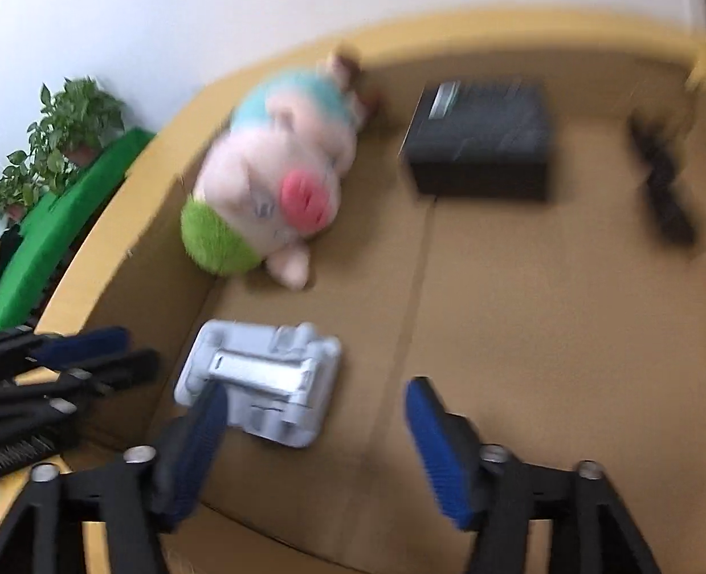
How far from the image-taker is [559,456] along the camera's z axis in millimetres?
129

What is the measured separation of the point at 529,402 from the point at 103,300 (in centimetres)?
25.6

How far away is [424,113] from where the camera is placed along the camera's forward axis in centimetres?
23.4

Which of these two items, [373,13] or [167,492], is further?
[373,13]

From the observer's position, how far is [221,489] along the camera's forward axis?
0.173 m

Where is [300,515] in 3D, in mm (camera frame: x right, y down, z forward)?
(-24, 119, 153)

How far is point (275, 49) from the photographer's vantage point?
2.384 feet

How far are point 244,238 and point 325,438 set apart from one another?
0.132m

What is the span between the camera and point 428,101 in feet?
0.796

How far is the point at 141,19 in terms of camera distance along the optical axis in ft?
2.063

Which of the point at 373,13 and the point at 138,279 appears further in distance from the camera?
the point at 373,13

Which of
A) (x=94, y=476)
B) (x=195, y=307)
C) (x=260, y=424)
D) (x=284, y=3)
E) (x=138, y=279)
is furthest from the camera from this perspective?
(x=284, y=3)

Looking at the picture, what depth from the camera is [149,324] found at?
0.718ft

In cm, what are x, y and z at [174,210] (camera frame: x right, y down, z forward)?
(-13.4, -5.9, 23.6)

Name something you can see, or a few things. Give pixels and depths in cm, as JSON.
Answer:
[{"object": "open cardboard box", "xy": [486, 307], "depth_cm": 18.6}, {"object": "black box", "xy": [480, 141], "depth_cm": 19.8}, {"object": "green bench", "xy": [52, 233], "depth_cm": 74.3}]

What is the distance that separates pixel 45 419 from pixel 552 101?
382 millimetres

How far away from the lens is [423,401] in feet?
0.335

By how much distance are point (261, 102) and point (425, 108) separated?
123 mm
